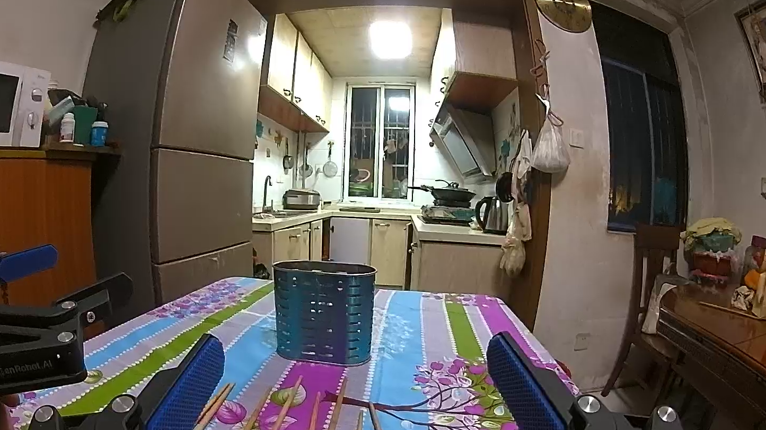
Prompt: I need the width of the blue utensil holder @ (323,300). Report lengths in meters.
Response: 0.142

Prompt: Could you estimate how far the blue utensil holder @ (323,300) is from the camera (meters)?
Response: 0.444

